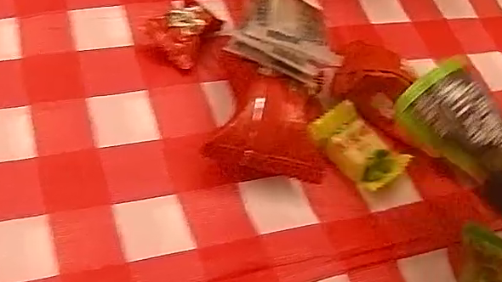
Would shifting the larger red packet @ (x=265, y=133) to the right, in the camera's view, reduce its clearance from the green-capped snack pack? Answer: yes
Turn the image a quarter turn counterclockwise. Which of the small red packet @ (x=179, y=31) or the green-capped snack pack would then be further right? Answer: the green-capped snack pack
Which way would a fan aimed from the green-capped snack pack at the larger red packet @ (x=265, y=133) push the air, left or right as seen by the camera? Answer: left
Suppose the image is mirrored top-to-bottom; is the small red packet @ (x=179, y=31) then positioned lower in it than the yellow-green packet @ (x=358, y=150)? Answer: yes
Tracing a straight line with your finger from the small red packet @ (x=179, y=31) toward the grey packet @ (x=277, y=31), do you move right or left? Answer: right
If the yellow-green packet @ (x=358, y=150) stays put and the small red packet @ (x=179, y=31) is nudged sideways toward it, is the small red packet @ (x=179, y=31) nudged right or left? Answer: right
